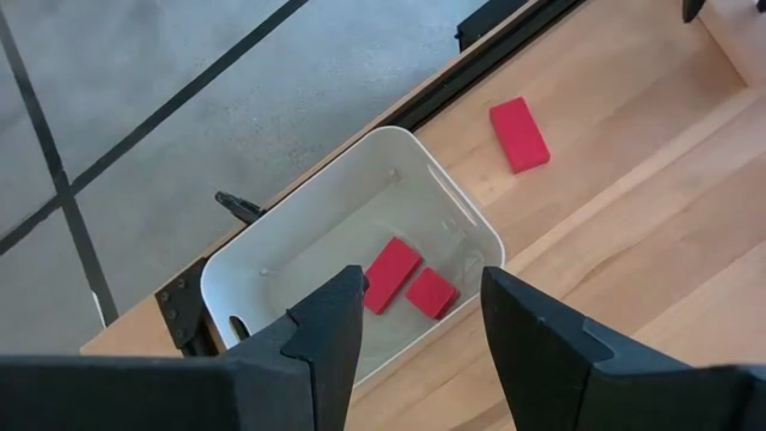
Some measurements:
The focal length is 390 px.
The lateral shift required before the jaws line up with the white tray at x=281, y=256 is 0.103 meters to the left.
